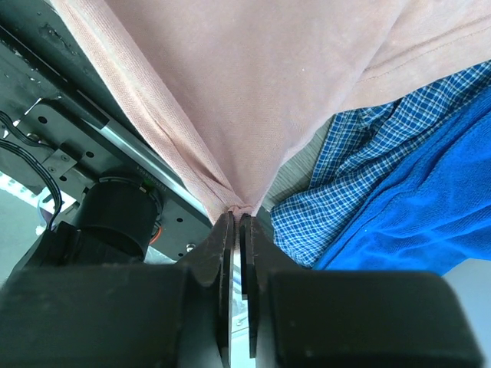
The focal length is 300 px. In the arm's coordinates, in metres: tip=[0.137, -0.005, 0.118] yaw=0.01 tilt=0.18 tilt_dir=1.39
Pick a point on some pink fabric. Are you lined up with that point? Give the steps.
Pink fabric: at (227, 83)
Where the gripper would land: (240, 186)
Error right in the picture ≈ -0.008 m
Error up in the picture ≈ 0.038 m
Picture right, in the arm's axes = (cos(yaw), sin(yaw)) = (cos(0.01), sin(0.01)) = (1.000, 0.010)
Picture up, in the arm's axes = (-sin(yaw), cos(yaw)) = (-0.010, 1.000)
Move = error right × picture right + error up × picture up = -0.008 × (1.000, 0.010) + 0.038 × (-0.010, 1.000) = (-0.008, 0.038) m
Goal = tip + move = (0.137, -0.005) + (-0.008, 0.038) = (0.129, 0.033) m
Length of the move = √((-0.008)² + 0.038²) = 0.039 m
Lined up (within 0.02 m)? 0.039 ≥ 0.02, so no
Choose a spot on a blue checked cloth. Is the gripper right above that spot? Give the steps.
Blue checked cloth: at (369, 139)
Where the gripper would land: (240, 186)
Error right in the picture ≈ 0.100 m
Error up in the picture ≈ -0.011 m (measured parallel to the ground, though from here the point appears above the landing spot)
Picture right, in the arm's axes = (cos(yaw), sin(yaw)) = (cos(0.01), sin(0.01)) = (1.000, 0.010)
Picture up, in the arm's axes = (-sin(yaw), cos(yaw)) = (-0.010, 1.000)
Move = error right × picture right + error up × picture up = 0.100 × (1.000, 0.010) + (-0.011) × (-0.010, 1.000) = (0.100, -0.010) m
Goal = tip + move = (0.137, -0.005) + (0.100, -0.010) = (0.237, -0.015) m
Length of the move = √(0.100² + (-0.010)²) = 0.100 m
Lined up (within 0.02 m)? 0.100 ≥ 0.02, so no
